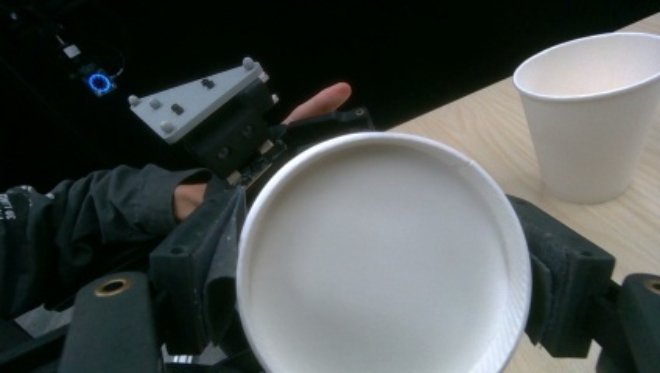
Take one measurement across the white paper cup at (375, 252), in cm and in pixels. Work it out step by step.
True size ≈ 6.4 cm
Edge pixels: (238, 252), (528, 252)
Apparent size = 528 - 238 = 290 px
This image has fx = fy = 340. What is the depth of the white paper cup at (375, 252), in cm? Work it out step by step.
Depth = focal length * true size / apparent size = 340 * 6.4 / 290 = 7.5 cm
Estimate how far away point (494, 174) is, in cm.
33.7
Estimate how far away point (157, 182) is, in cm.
33.5
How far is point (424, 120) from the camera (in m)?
0.464
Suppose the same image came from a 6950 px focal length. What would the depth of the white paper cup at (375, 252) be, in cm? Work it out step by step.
Depth = focal length * true size / apparent size = 6950 * 6.4 / 290 = 153.4 cm
